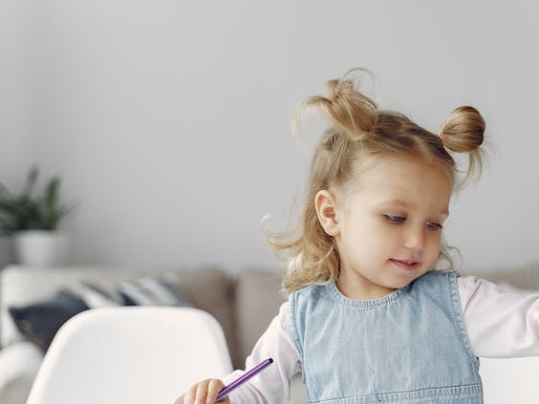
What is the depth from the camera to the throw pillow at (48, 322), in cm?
260.2
